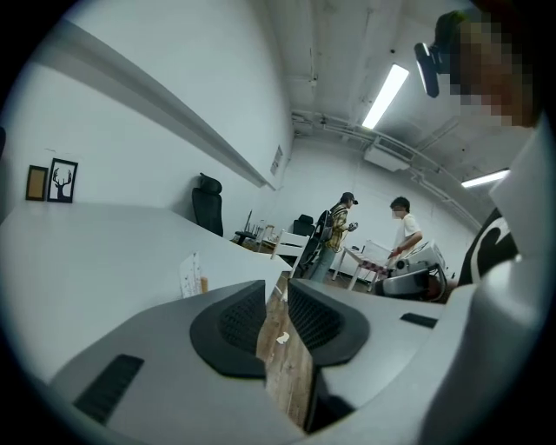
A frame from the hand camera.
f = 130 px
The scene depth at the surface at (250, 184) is 6 ft.
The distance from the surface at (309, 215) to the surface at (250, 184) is 5 ft.
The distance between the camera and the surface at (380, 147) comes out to 6 ft.
